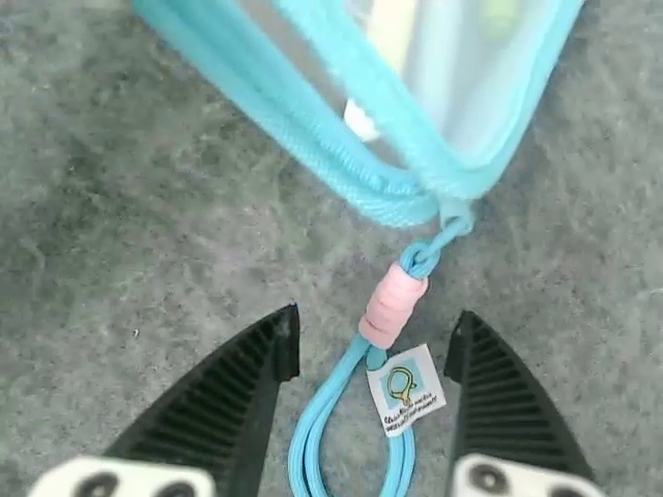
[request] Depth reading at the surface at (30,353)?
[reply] approximately 176 millimeters
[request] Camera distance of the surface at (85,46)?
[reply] approximately 172 millimeters
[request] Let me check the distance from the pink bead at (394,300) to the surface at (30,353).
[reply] approximately 138 millimeters
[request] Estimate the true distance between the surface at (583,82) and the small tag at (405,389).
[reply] approximately 150 millimeters
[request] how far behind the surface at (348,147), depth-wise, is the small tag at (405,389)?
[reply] approximately 74 millimeters
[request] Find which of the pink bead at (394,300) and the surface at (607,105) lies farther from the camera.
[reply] the surface at (607,105)
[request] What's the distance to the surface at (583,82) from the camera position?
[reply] approximately 198 millimeters
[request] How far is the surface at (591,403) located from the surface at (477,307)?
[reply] approximately 68 millimeters
